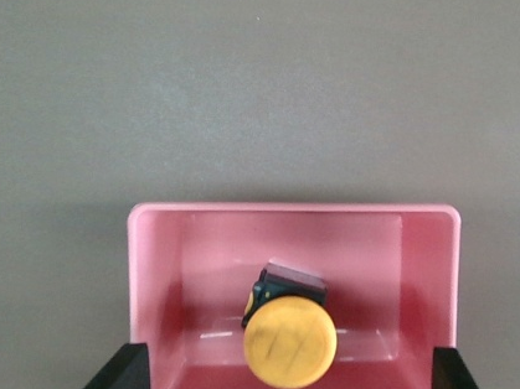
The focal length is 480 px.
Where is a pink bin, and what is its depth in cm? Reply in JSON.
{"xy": [386, 259], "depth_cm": 28.2}
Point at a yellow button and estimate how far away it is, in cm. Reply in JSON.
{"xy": [289, 336], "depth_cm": 19.6}
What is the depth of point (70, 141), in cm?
26.3
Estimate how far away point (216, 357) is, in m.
0.275
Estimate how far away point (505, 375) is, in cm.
29.5
